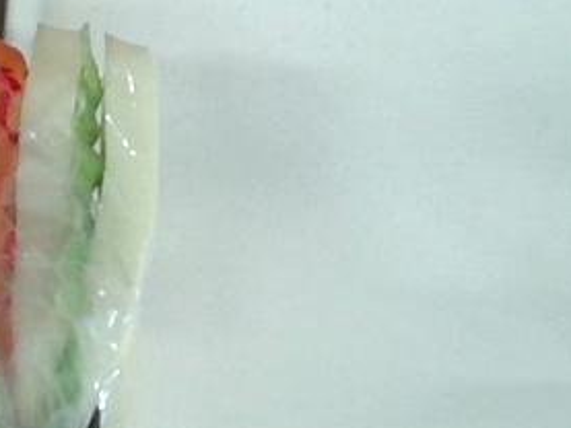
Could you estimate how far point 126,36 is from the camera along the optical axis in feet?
0.82

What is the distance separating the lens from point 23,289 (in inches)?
5.31

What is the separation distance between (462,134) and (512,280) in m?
0.06

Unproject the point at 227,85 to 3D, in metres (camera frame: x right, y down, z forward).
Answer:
(-0.019, -0.043, 0.264)

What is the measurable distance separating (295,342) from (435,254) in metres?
0.06

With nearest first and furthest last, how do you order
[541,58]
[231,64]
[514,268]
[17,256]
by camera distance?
[17,256]
[231,64]
[541,58]
[514,268]

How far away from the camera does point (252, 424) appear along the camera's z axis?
1.009 feet

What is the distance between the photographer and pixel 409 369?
1.028ft

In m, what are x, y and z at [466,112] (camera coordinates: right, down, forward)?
(0.060, -0.035, 0.285)

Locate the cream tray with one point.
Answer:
[468,79]

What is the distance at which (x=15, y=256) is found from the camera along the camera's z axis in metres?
0.14

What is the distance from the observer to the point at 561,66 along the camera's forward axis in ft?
0.94

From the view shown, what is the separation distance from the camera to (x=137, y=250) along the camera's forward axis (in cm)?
15.1

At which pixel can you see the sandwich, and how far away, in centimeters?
(34, 225), 14.1 centimeters

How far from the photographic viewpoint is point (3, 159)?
144 mm

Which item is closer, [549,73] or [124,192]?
[124,192]

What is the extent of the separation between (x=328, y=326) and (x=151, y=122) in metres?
0.15

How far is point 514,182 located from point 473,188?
0.048 feet
